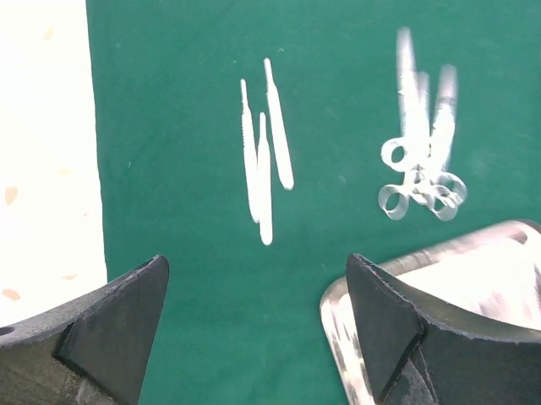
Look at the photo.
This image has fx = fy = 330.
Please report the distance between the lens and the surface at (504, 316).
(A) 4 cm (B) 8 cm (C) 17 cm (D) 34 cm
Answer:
D
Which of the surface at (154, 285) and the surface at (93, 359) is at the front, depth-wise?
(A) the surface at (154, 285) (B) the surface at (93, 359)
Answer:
B
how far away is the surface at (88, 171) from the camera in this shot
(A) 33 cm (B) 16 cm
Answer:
A
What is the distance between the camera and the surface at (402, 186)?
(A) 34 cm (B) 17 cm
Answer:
A
